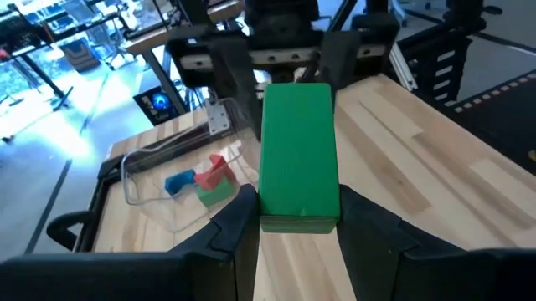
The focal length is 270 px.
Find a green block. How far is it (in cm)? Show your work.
Pixel: (211, 196)
Edges: (199, 198), (229, 183)
Apparent size = √((229 − 199)² + (198 − 183)²) = 34 px
Physical size ≈ 6.0 cm
Depth = focal length × physical size ÷ apparent size = 270 × 6.0 ÷ 34 = 47.6 cm
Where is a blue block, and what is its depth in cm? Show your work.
Pixel: (179, 180)
Edges: (165, 189), (194, 174)
Apparent size = √((194 − 165)² + (189 − 174)²) = 33 px
Physical size ≈ 6.4 cm
Depth = focal length × physical size ÷ apparent size = 270 × 6.4 ÷ 33 = 52.4 cm
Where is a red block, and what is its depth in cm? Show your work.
Pixel: (207, 179)
Edges: (194, 176), (227, 167)
Apparent size = √((227 − 194)² + (176 − 167)²) = 34 px
Physical size ≈ 6.2 cm
Depth = focal length × physical size ÷ apparent size = 270 × 6.2 ÷ 34 = 49.2 cm
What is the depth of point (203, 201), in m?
0.500
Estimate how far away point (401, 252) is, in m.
0.059
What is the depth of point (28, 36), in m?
3.398
